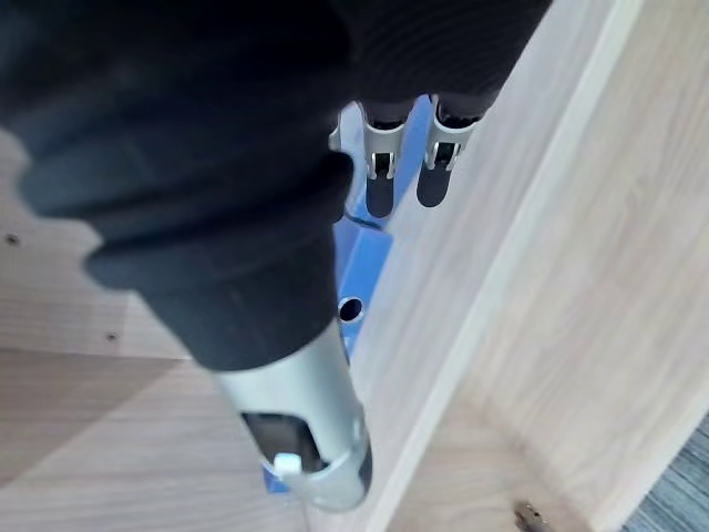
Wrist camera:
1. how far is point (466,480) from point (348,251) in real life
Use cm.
Best guess: 38.5 centimetres.
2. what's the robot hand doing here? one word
Reaching
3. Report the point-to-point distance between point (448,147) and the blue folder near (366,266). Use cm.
That's roughly 16.6 centimetres.
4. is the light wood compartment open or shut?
open
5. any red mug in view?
No, there's no red mug in view.
